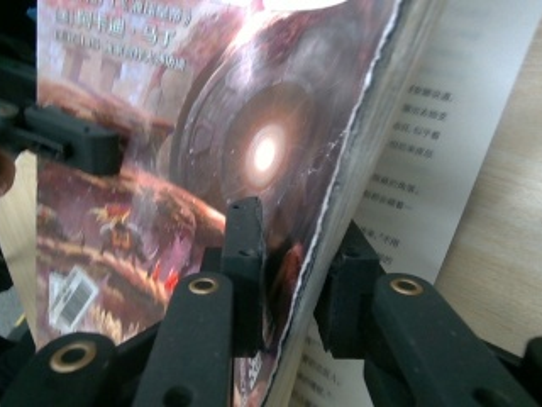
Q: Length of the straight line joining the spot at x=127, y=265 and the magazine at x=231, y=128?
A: roughly 9.2cm
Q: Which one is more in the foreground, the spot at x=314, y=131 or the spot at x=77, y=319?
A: The spot at x=314, y=131 is the nearer one.
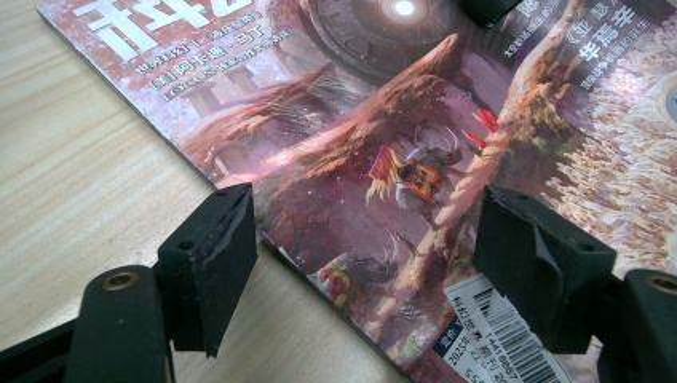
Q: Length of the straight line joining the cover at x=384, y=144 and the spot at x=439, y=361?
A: roughly 7.1cm
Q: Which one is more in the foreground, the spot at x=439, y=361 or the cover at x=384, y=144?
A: The spot at x=439, y=361 is the nearer one.
